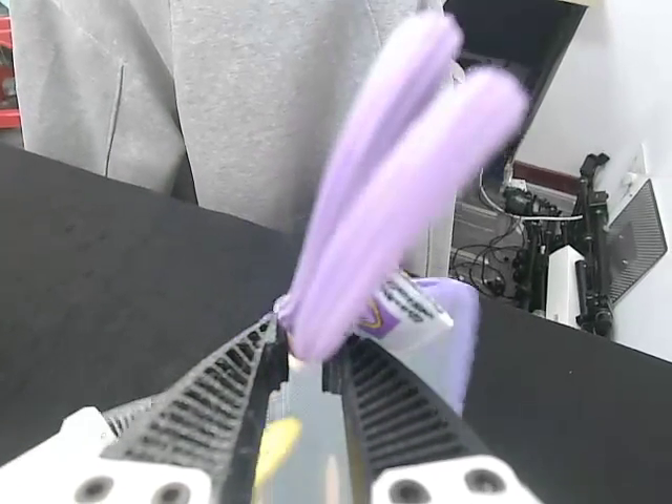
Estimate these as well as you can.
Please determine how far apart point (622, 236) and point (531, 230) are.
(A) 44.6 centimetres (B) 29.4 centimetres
(B) 29.4 centimetres

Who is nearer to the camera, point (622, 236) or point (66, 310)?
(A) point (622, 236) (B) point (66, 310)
(B) point (66, 310)

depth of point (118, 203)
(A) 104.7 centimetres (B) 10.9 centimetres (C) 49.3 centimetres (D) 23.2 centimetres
(C) 49.3 centimetres

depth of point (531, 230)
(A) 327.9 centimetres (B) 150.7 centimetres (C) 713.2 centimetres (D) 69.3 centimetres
(B) 150.7 centimetres

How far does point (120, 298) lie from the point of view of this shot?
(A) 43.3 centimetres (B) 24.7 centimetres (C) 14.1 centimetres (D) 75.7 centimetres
(A) 43.3 centimetres

